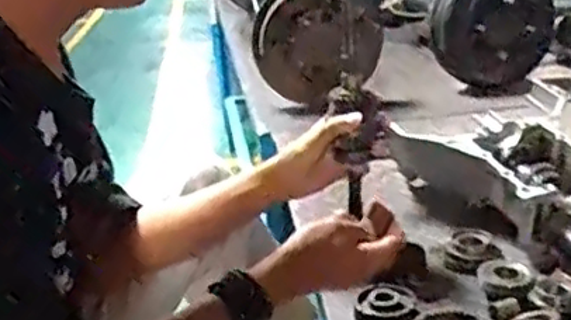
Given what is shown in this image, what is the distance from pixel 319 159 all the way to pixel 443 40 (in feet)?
2.598

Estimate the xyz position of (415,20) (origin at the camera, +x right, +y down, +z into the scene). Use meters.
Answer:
(0.351, -0.378, 2.154)

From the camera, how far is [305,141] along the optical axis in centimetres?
97.3

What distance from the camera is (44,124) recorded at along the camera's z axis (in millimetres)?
760

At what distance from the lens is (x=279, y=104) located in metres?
1.657

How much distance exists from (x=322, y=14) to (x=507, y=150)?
615 millimetres

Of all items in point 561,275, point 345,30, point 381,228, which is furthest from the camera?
point 345,30

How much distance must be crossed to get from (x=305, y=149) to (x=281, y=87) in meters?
0.709

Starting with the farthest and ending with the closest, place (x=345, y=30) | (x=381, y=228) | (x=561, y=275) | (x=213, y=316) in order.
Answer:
(x=345, y=30) → (x=561, y=275) → (x=381, y=228) → (x=213, y=316)

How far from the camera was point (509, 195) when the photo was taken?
0.982 m

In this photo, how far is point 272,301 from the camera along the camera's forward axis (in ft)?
2.349

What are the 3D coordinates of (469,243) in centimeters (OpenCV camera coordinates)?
(22.9, 10.5, 99.6)

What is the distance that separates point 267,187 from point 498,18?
0.909m

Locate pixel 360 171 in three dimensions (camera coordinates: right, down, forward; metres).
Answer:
(0.095, 0.015, 1.005)

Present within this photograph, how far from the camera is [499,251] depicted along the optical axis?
97.0 centimetres

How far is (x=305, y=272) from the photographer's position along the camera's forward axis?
72.4 centimetres

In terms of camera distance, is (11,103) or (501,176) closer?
(11,103)

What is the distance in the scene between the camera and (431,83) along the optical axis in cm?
185.8

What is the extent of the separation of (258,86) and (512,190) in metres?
0.850

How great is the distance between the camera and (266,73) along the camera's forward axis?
1.683 meters

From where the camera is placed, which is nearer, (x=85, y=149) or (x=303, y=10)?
(x=85, y=149)

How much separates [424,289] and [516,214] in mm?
175

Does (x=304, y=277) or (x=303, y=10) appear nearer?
(x=304, y=277)
